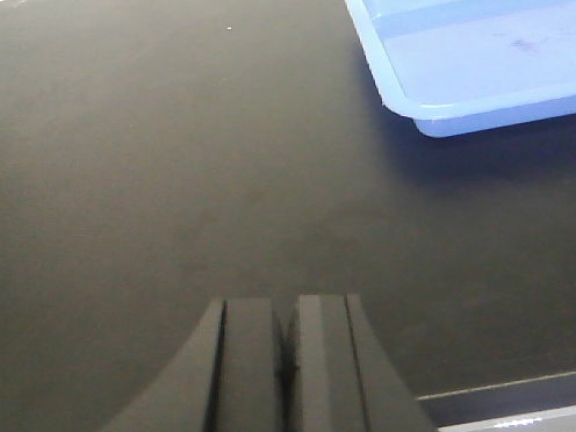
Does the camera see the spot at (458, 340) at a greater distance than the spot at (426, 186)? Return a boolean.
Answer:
False
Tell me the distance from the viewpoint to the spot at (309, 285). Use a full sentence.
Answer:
The spot at (309, 285) appears at a camera distance of 29.6 cm.
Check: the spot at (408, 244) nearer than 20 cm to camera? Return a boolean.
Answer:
False
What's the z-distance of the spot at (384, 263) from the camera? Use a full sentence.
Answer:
Judging by eye, the spot at (384, 263) is 29.8 cm from the camera.
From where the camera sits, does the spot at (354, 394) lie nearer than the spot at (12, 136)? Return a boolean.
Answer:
True
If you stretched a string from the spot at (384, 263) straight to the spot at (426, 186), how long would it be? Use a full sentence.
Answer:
The spot at (426, 186) lies at a distance from the spot at (384, 263) of about 6.4 cm.
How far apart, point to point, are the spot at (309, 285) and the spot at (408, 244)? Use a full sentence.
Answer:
The distance from the spot at (309, 285) to the spot at (408, 244) is 5.7 cm.
